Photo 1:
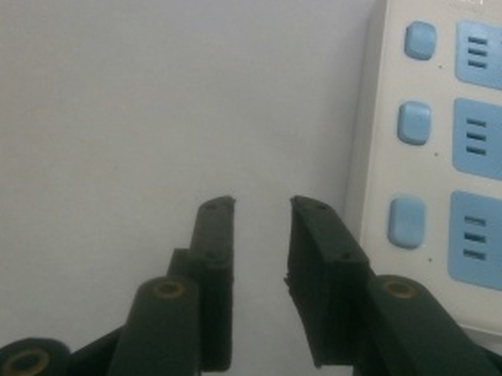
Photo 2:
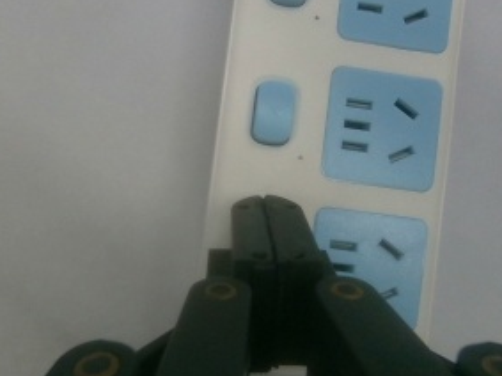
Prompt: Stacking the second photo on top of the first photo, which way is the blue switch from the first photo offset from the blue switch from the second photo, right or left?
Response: right

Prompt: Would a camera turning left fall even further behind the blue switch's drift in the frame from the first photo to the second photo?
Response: no

